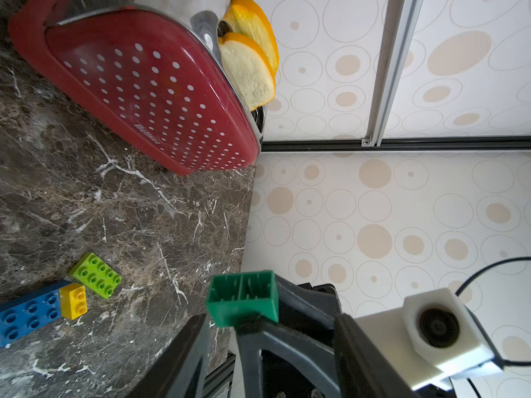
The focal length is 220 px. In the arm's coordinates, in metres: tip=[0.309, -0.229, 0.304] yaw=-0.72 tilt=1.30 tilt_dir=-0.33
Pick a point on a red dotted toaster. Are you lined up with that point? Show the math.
Red dotted toaster: pixel (147, 103)
Spot straight below the gripper: (252, 322)
Offset right in the image ≈ 0.128 m (as if seen from straight overhead; perspective puts the point's pixel left of the landing spot)
Offset up in the image ≈ 0.139 m
Image right, in the arm's axes = (cos(yaw), sin(yaw)) = (cos(-0.72), sin(-0.72)) = (0.752, -0.659)
Image up, in the arm's axes = (-sin(yaw), cos(yaw)) = (0.659, 0.752)
Move = offset right × image right + offset up × image up = 0.128 × (0.752, -0.659) + 0.139 × (0.659, 0.752) = (0.188, 0.020) m
Target = tip + move = (0.309, -0.229) + (0.188, 0.020) = (0.497, -0.209) m
Length of the move = √(0.188² + 0.020²) = 0.189 m
Lined up (within 0.02 m)? 0.189 ≥ 0.02, so no
